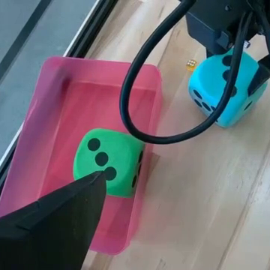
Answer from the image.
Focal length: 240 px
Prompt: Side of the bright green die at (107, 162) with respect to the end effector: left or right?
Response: left

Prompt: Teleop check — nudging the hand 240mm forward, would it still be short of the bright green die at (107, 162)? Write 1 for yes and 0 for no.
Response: 0

